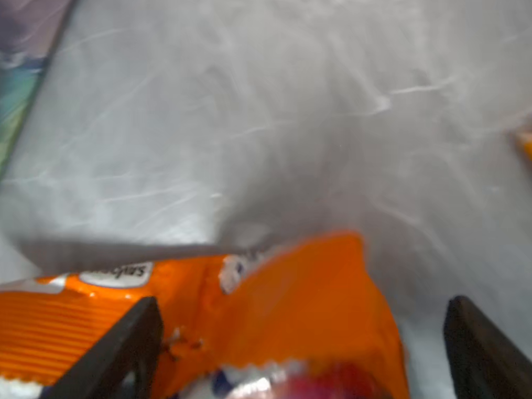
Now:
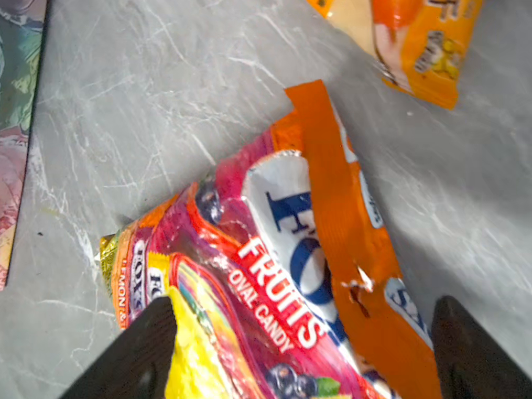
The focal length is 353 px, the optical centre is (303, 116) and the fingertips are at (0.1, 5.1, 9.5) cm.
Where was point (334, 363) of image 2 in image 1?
out of view
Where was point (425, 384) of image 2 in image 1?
out of view
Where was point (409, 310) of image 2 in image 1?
out of view
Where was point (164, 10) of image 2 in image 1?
[274, 99]
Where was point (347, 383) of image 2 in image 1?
out of view
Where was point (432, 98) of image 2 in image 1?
out of view
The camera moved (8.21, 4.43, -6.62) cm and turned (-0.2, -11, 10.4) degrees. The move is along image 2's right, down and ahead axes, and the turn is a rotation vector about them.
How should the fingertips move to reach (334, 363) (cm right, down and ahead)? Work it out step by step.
Same point in image 1: out of view, so can't triangulate
Depth by eye ≈ 12.1 cm
Right of the camera ≈ 1.1 cm
Down from the camera ≈ 7.9 cm
Offset = (right, down, depth) − fingertips = (1.1, 7.9, 12.1) − (0.1, 5.1, 9.5) = (1.0, 2.8, 2.6) cm
Is that point where the fingertips would close? no
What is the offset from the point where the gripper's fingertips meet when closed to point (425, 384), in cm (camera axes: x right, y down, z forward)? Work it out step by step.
Same point in image 1: out of view, so can't triangulate
Depth by eye ≈ 11.8 cm
Right of the camera ≈ 4.1 cm
Down from the camera ≈ 8.4 cm
Offset = (right, down, depth) − fingertips = (4.1, 8.4, 11.8) − (0.1, 5.1, 9.5) = (4.0, 3.3, 2.3) cm
Is that point where the fingertips would close? no
